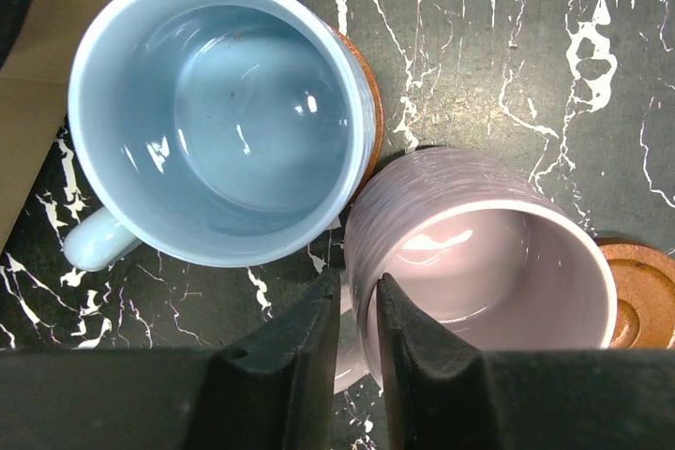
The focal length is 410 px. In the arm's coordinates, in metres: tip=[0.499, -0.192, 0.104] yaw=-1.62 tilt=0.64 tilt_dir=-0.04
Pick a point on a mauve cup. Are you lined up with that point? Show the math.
Mauve cup: pixel (487, 255)
Spot straight below the gripper: (356, 277)
Error right in the picture ~ 0.061 m
Error up in the picture ~ -0.005 m, ignoring height (the point only appears above the landing spot because of the viewpoint)
Picture right, in the arm's axes = (cos(yaw), sin(yaw)) = (cos(-1.62), sin(-1.62)) = (-0.049, -0.999)
Picture up, in the arm's axes = (-sin(yaw), cos(yaw)) = (0.999, -0.049)
Move = error right * picture right + error up * picture up = 0.061 * (-0.049, -0.999) + (-0.005) * (0.999, -0.049) = (-0.008, -0.061) m
Target = tip + move = (0.499, -0.192) + (-0.008, -0.061) = (0.491, -0.253) m
Length of the move = sqrt((-0.008)**2 + (-0.061)**2) = 0.062 m
Lined up (within 0.02 m)? 0.062 >= 0.02, so no
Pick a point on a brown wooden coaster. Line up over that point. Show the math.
Brown wooden coaster: pixel (658, 319)
Spot straight below the gripper: (356, 277)
Error right in the picture ~ 0.174 m
Error up in the picture ~ -0.053 m
Picture right, in the arm's axes = (cos(yaw), sin(yaw)) = (cos(-1.62), sin(-1.62)) = (-0.049, -0.999)
Picture up, in the arm's axes = (-sin(yaw), cos(yaw)) = (0.999, -0.049)
Move = error right * picture right + error up * picture up = 0.174 * (-0.049, -0.999) + (-0.053) * (0.999, -0.049) = (-0.061, -0.171) m
Target = tip + move = (0.499, -0.192) + (-0.061, -0.171) = (0.438, -0.363) m
Length of the move = sqrt((-0.061)**2 + (-0.171)**2) = 0.182 m
Lined up before moving (within 0.02 m)? 0.182 >= 0.02, so no
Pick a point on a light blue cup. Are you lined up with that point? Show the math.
Light blue cup: pixel (222, 121)
Spot straight below the gripper: (356, 277)
Error right in the picture ~ -0.069 m
Error up in the picture ~ 0.057 m
Picture right, in the arm's axes = (cos(yaw), sin(yaw)) = (cos(-1.62), sin(-1.62)) = (-0.049, -0.999)
Picture up, in the arm's axes = (-sin(yaw), cos(yaw)) = (0.999, -0.049)
Move = error right * picture right + error up * picture up = -0.069 * (-0.049, -0.999) + 0.057 * (0.999, -0.049) = (0.060, 0.066) m
Target = tip + move = (0.499, -0.192) + (0.060, 0.066) = (0.559, -0.126) m
Length of the move = sqrt(0.060**2 + 0.066**2) = 0.089 m
Lined up (within 0.02 m)? 0.089 >= 0.02, so no
